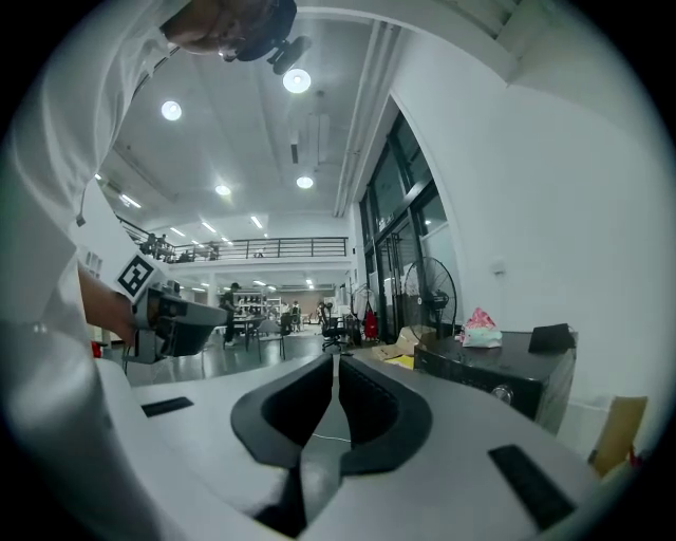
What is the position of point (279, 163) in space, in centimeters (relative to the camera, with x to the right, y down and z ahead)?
(-182.5, -339.9, 411.3)

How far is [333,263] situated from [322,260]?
407mm

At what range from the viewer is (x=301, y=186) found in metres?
5.02

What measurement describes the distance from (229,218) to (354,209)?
5.44m

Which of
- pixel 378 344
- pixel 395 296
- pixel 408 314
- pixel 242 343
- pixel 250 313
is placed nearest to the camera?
pixel 408 314

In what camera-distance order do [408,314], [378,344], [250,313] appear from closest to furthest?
1. [408,314]
2. [378,344]
3. [250,313]

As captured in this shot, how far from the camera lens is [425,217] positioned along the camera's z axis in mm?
2323

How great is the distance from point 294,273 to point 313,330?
2322mm

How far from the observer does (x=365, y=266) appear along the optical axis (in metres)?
5.19

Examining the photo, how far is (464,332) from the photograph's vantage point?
0.59 metres

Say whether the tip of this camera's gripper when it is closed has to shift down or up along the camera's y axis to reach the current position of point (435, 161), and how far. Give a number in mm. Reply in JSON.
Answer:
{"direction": "up", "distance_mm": 1291}

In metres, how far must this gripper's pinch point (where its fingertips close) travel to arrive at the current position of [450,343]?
0.80

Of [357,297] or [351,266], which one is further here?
[351,266]

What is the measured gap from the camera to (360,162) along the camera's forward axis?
392.2 cm

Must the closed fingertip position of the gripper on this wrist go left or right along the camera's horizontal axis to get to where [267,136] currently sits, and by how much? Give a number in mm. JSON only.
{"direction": "left", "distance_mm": 1883}

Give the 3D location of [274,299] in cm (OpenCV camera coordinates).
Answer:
(-251.2, 94.8, 585.7)

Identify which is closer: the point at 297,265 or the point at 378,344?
the point at 378,344

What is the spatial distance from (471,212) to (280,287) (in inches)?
251.54

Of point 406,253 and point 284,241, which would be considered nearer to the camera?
point 406,253

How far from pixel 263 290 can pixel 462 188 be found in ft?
21.75

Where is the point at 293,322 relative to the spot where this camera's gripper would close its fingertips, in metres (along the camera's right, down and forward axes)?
(-1.778, 1.794, 5.788)

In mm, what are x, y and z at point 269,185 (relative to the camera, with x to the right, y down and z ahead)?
(-2417, -3114, 4875)

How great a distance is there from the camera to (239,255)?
5926mm

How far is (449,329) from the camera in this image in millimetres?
1670

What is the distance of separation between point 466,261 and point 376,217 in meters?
3.52

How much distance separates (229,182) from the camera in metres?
4.40

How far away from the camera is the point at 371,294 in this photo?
13.312 feet
